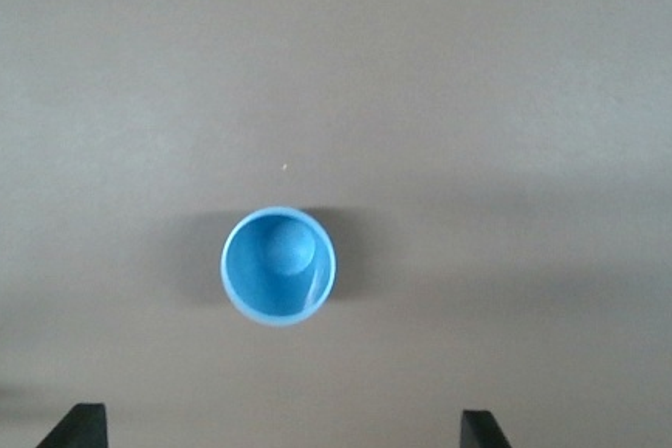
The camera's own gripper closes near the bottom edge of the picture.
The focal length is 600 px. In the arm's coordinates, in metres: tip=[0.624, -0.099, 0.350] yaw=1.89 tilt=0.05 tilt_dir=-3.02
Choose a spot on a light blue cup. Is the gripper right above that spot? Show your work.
Light blue cup: pixel (277, 256)
Spot straight below the gripper: (307, 274)
Gap right in the image: about -0.025 m
Gap up in the image: about 0.014 m
Image right, in the arm's axes = (cos(yaw), sin(yaw)) = (cos(1.89), sin(1.89)) = (-0.314, 0.949)
Image up, in the arm's axes = (-sin(yaw), cos(yaw)) = (-0.949, -0.314)
Move = gap right * image right + gap up * image up = -0.025 * (-0.314, 0.949) + 0.014 * (-0.949, -0.314) = (-0.005, -0.028) m
New position = tip + move = (0.624, -0.099) + (-0.005, -0.028) = (0.619, -0.127) m
Distance to move = sqrt((-0.005)^2 + (-0.028)^2) = 0.028 m
Lined up (within 0.02 m)? 0.028 >= 0.02, so no
